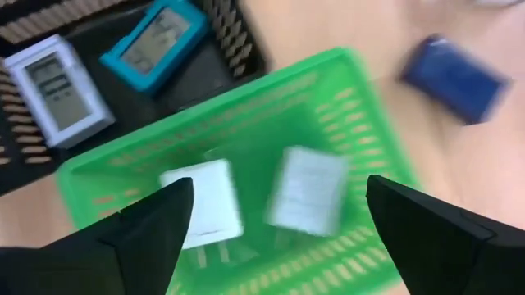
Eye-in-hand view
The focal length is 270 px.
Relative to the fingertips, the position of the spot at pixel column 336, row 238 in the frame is lower.
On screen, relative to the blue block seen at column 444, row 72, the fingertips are lower.
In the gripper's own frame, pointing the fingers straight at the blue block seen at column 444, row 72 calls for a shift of 11 centimeters to the right and 4 centimeters up.
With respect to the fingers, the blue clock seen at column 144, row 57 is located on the left.
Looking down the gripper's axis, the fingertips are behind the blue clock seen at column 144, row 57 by 8 centimeters.
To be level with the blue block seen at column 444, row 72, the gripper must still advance 9 centimeters.
